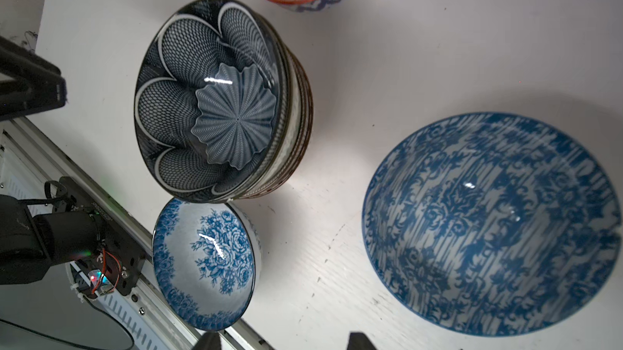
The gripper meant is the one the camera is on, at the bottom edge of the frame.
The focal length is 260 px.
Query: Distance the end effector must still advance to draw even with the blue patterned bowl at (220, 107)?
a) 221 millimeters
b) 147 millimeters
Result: b
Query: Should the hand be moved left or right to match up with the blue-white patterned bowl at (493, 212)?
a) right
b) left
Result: a
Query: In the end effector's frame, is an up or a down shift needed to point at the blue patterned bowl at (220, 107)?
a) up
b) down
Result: a
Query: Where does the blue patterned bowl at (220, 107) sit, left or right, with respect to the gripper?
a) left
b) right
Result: a
